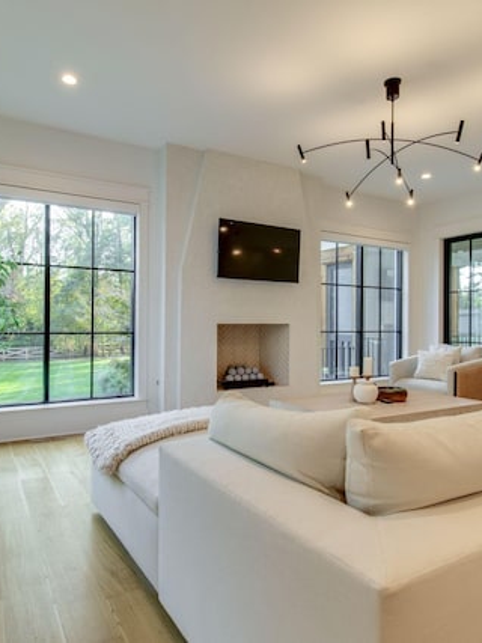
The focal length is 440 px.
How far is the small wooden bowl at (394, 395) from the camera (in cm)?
361.9
